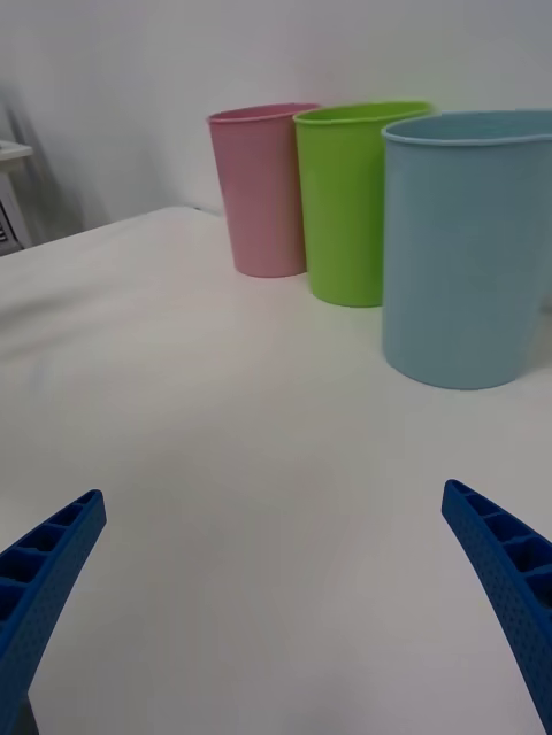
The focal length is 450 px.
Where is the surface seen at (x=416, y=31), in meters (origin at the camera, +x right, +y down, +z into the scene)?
(0.168, -0.394, 0.517)

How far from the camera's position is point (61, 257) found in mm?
877

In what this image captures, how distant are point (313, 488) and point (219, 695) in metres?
0.15

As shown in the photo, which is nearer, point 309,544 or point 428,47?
point 309,544

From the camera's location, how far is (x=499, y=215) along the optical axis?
33.4cm

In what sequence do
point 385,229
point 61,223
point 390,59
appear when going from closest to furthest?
point 385,229
point 390,59
point 61,223

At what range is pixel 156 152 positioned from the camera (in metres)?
1.10

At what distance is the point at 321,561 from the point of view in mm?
303

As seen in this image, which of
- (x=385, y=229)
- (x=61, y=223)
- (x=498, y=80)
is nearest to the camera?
(x=385, y=229)

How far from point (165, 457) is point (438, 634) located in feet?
0.82

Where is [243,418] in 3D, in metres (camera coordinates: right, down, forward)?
(-0.027, 0.045, 0.432)

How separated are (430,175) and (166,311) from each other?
410 millimetres

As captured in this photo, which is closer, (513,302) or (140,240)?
(513,302)

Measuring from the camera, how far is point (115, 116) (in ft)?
3.90

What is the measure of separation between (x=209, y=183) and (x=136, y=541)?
0.85 metres

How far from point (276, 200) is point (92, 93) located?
94.2 centimetres

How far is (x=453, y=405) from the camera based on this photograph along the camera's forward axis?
1.366ft

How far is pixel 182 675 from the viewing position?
0.25 metres

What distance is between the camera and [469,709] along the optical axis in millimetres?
228

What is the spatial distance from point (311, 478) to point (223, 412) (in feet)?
0.39

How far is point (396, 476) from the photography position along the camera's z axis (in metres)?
0.36

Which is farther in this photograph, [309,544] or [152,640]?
[309,544]

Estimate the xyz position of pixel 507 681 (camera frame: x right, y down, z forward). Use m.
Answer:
(0.125, 0.164, 0.236)
